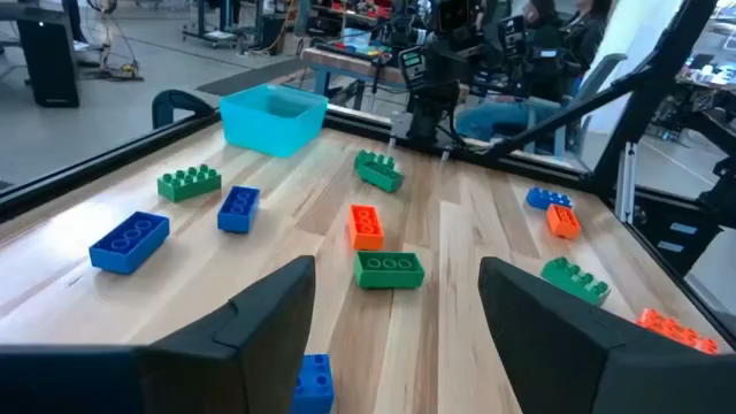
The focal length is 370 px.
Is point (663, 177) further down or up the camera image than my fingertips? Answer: Up.
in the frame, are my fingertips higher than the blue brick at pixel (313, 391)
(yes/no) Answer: Yes.
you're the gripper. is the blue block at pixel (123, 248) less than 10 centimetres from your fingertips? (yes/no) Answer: No.
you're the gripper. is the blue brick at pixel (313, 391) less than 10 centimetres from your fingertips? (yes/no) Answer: No.
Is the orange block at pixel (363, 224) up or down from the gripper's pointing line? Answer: Down.
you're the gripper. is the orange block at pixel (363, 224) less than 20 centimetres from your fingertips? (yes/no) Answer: No.
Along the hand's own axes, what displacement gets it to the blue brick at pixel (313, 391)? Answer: 4.7 centimetres left, then 13.4 centimetres down, then 8.6 centimetres forward.
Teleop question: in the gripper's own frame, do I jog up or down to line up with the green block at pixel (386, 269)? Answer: Down.
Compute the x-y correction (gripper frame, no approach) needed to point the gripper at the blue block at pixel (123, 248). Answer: 21.8 centimetres left, then 8.1 centimetres down.
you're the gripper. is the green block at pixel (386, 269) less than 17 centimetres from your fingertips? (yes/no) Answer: No.
